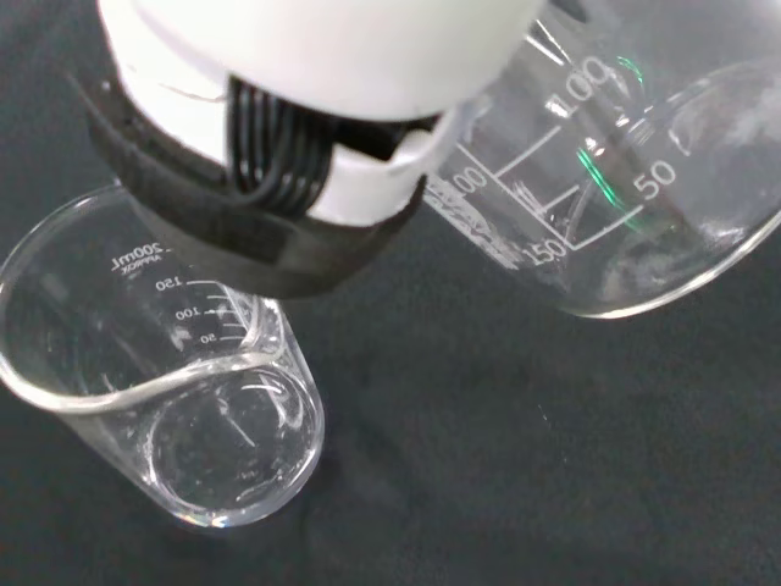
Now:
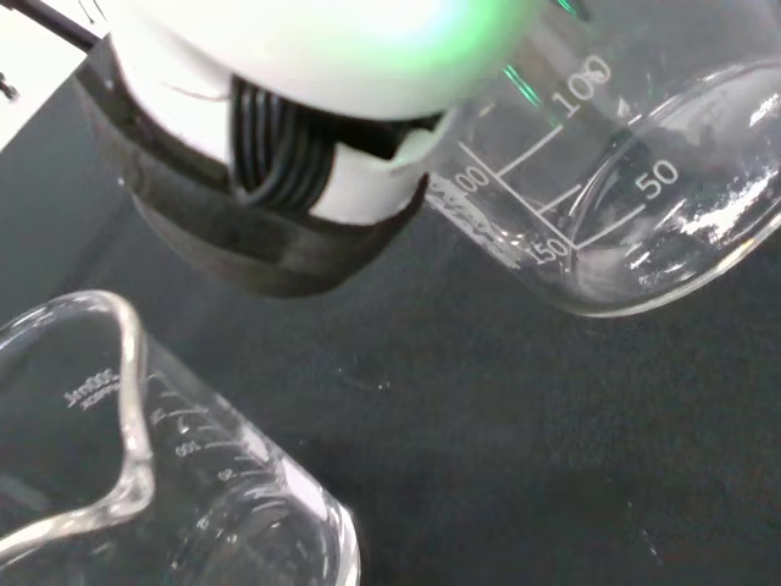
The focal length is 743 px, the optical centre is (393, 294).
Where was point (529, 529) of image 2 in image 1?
[454, 400]
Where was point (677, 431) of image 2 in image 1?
[562, 341]
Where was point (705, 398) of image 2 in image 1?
[581, 320]
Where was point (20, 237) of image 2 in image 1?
out of view
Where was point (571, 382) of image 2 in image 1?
[485, 298]
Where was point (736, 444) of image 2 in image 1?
[601, 353]
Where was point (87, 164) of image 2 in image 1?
out of view
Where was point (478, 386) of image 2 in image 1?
[411, 293]
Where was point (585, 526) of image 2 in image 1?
[496, 401]
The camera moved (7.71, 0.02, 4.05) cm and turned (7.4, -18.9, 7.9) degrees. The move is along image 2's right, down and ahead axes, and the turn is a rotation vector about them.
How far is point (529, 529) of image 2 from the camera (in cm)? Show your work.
In image 1: (454, 400)
Lens distortion: small
With the camera's turn undone = (454, 400) rotated by (-7.4, 18.9, -7.9) degrees = (746, 487)
Shift in x = 746 − 529 = 217 px
Pixels from centre = 746 − 393 = 353 px
Depth = (focal length × move right − pixels from centre × move ahead) ÷ shift = (743 × 7.71 − 353 × 4.05) ÷ 217 = (5728.53 − 1429.65) ÷ 217 = 4298.88 ÷ 217 = 19.8 cm
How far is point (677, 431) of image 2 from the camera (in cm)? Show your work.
In image 1: (562, 341)
Lens distortion: small
With the camera's turn undone = (562, 341) rotated by (-7.4, 18.9, -7.9) degrees = (871, 407)
Shift in x = 871 − 677 = 194 px
Pixels from centre = 871 − 393 = 478 px
Depth = (focal length × move right − pixels from centre × move ahead) ÷ shift = (743 × 7.71 − 478 × 4.05) ÷ 194 = (5728.53 − 1935.9) ÷ 194 = 3792.63 ÷ 194 = 19.5 cm
